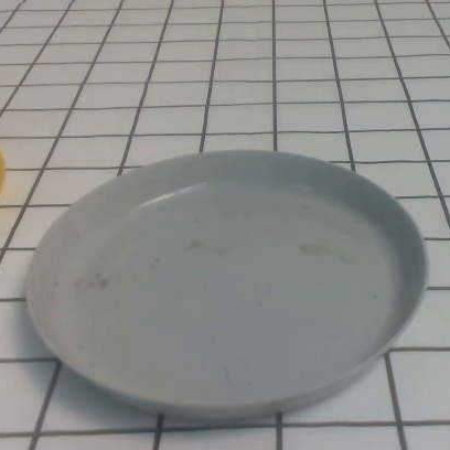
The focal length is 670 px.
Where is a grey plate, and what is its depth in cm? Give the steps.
Position in the image: (233, 284)
Edges: (27, 285), (425, 285)
Size in the image = 425 - 27 = 398 px
Real size: about 18.7 cm
Distance from the camera = focal length * real size / size in the image = 670 * 18.7 / 398 = 31.5 cm
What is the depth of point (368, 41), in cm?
57.1
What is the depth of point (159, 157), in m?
0.435
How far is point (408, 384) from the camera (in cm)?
29.3
